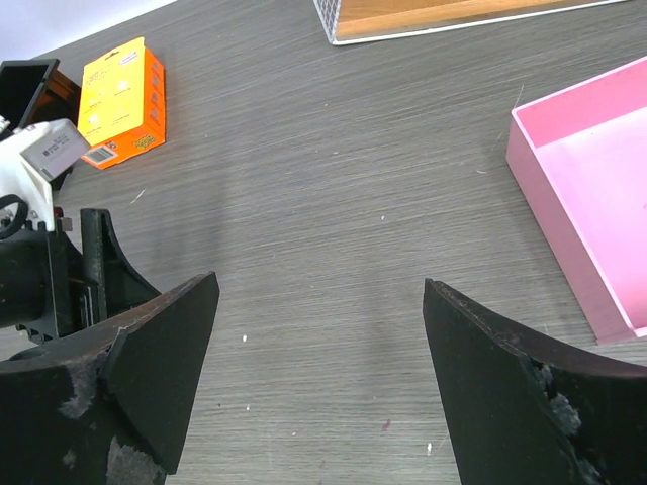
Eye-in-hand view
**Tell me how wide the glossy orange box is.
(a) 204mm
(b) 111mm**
(b)

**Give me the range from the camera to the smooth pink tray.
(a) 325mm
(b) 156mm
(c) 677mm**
(a)

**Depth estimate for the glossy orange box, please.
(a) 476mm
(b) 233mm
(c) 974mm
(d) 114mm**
(a)

